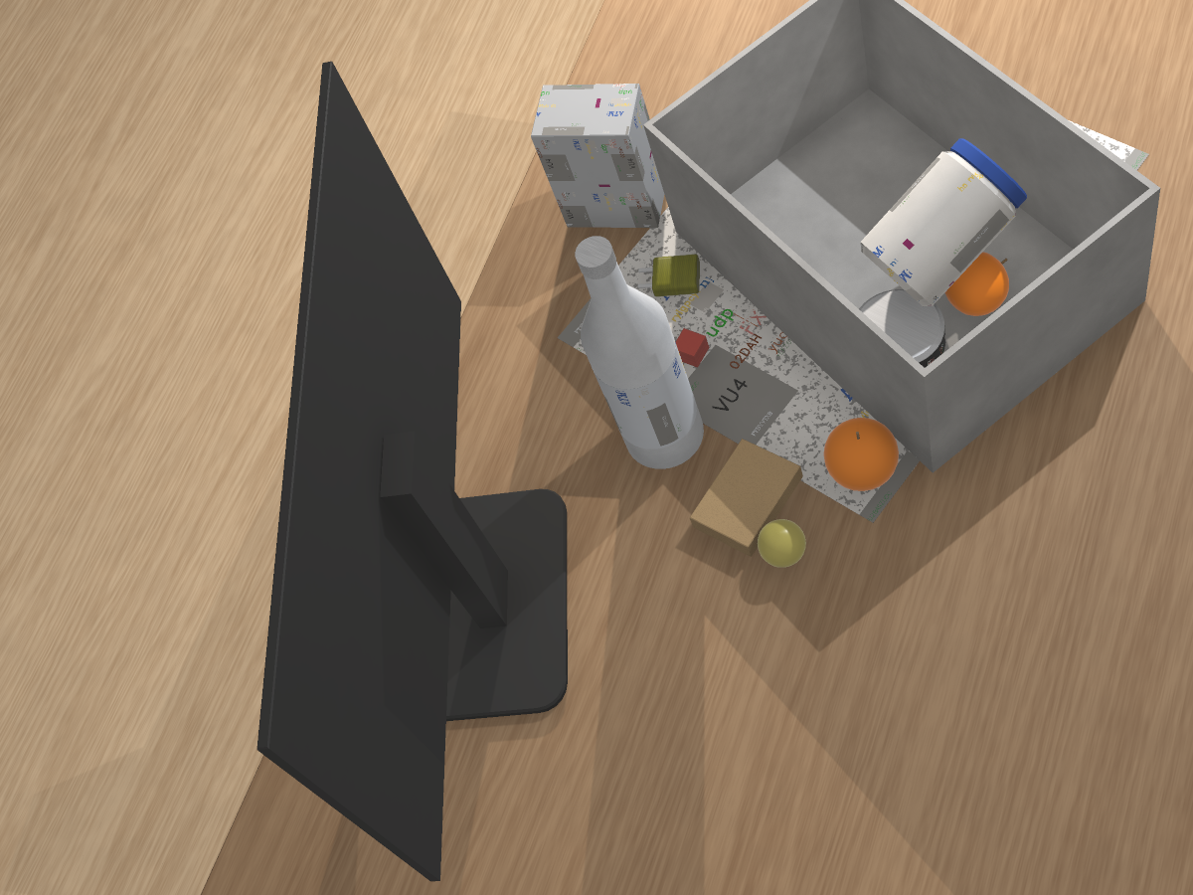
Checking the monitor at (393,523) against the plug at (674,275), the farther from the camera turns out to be the plug.
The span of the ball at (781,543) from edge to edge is 0.04 m.
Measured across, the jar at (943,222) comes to 0.09 m.
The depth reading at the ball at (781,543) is 1.38 m.
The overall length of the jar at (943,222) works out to 0.13 m.
